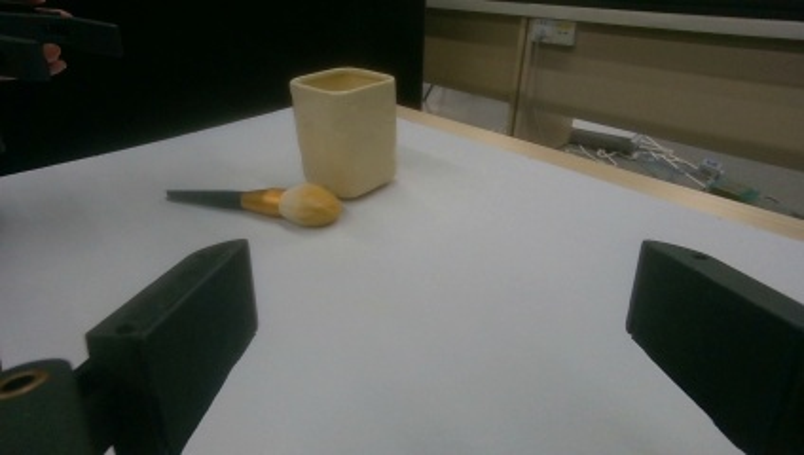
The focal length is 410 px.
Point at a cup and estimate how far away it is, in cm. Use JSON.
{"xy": [344, 97], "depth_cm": 35.7}
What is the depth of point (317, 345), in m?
0.26
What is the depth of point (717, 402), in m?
0.07
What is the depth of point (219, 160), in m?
0.50
